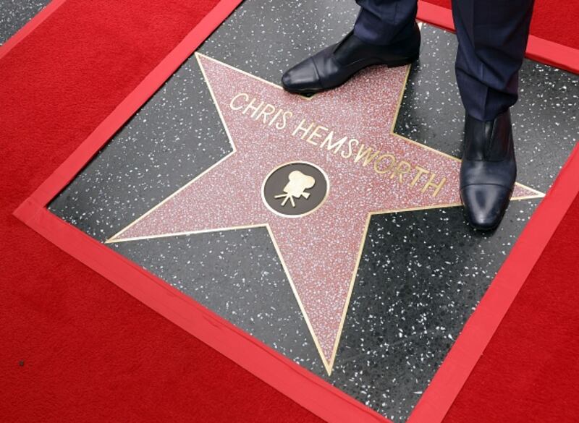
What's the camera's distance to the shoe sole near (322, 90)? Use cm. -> About 199 cm
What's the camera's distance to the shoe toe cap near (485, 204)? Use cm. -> About 175 cm
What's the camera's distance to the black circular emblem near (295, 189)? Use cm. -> About 187 cm
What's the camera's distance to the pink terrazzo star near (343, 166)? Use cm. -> About 188 cm
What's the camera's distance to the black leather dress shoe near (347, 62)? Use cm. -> About 195 cm
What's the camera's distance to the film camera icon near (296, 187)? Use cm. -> About 187 cm
